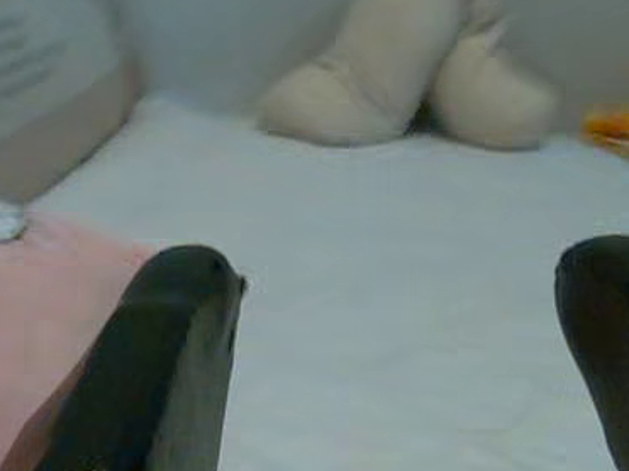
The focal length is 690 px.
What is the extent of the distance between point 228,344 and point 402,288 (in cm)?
52.2

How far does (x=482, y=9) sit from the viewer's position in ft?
3.601

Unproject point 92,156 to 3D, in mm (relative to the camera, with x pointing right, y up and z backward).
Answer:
(-296, 105, -941)

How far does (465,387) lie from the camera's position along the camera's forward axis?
0.472 metres

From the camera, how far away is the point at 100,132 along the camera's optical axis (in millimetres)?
982

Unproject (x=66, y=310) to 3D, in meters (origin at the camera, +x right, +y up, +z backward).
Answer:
(-0.106, -0.033, -0.304)

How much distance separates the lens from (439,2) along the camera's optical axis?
107.0cm

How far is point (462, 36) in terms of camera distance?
1109 millimetres

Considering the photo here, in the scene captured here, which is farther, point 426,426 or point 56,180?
point 56,180

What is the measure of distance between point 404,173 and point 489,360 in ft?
1.537

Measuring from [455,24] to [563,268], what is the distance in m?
1.065

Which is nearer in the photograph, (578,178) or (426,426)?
(426,426)

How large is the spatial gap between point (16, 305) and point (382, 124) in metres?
0.867

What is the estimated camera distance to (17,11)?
31.42 inches

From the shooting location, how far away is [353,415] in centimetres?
43.2

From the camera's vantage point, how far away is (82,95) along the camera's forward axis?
93.8 centimetres

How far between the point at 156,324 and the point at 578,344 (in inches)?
2.35

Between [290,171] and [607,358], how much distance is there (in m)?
0.843

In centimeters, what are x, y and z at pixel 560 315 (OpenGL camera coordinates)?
(3.8, -1.3, -10.6)

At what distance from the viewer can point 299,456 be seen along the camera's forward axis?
39.3 cm

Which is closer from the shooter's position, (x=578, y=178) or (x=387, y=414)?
(x=387, y=414)
